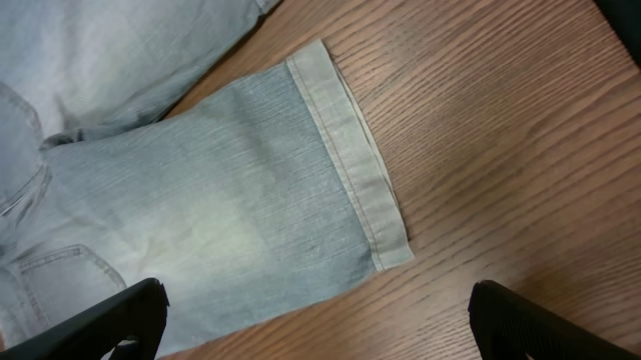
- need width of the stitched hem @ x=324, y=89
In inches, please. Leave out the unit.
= 1.5
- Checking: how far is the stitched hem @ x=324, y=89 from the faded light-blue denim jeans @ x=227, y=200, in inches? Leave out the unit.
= 5.6
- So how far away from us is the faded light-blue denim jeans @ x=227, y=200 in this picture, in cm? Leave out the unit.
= 32.1
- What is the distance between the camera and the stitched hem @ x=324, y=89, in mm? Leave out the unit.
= 282
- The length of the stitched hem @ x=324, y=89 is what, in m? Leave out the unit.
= 0.206
